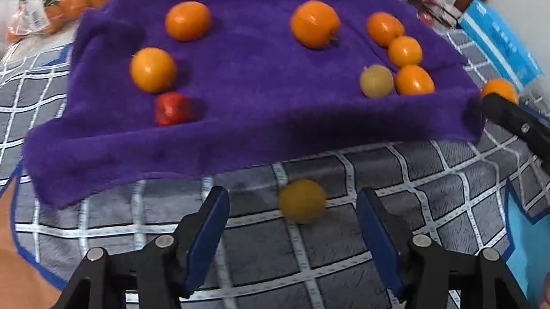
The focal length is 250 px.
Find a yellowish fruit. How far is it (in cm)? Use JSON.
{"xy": [302, 200], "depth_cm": 12.5}
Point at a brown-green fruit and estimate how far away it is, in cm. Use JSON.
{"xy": [376, 81], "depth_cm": 18.5}
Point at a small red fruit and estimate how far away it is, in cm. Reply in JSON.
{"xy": [171, 109], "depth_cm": 13.8}
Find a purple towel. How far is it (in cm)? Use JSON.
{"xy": [251, 104], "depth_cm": 17.5}
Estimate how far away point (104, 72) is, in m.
0.147
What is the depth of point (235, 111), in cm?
16.9
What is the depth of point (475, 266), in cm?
5.9
